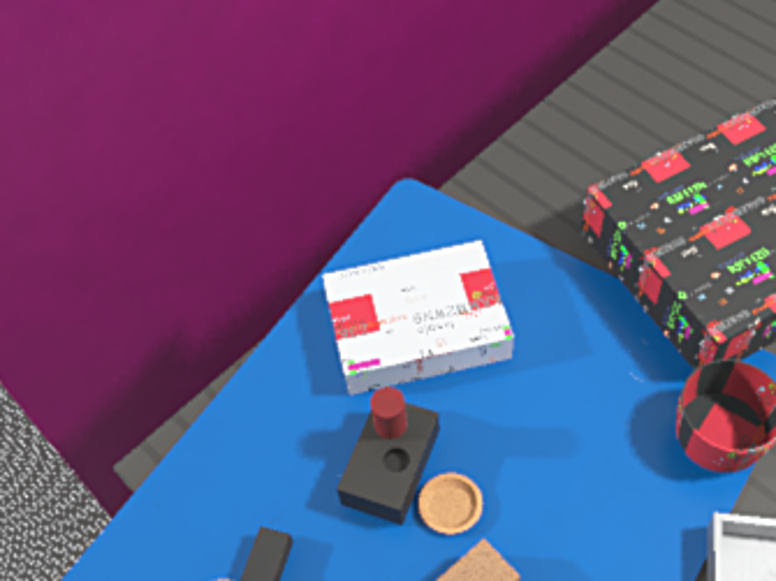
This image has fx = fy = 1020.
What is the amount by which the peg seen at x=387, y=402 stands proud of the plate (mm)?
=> 41
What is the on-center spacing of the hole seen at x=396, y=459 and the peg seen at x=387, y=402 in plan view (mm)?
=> 33
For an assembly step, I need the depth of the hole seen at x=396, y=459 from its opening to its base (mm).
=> 9
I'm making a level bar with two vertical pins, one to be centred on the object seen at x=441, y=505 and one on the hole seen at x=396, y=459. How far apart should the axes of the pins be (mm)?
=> 52
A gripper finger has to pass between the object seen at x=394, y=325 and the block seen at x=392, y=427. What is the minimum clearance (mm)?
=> 23
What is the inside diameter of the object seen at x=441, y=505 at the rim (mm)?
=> 45
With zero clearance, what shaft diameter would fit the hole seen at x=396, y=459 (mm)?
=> 22
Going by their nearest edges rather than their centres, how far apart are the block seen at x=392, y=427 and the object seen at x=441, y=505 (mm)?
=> 6
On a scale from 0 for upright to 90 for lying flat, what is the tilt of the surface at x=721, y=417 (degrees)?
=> 90
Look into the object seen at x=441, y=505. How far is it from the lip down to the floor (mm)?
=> 6
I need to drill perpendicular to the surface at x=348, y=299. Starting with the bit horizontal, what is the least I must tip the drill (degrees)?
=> 90
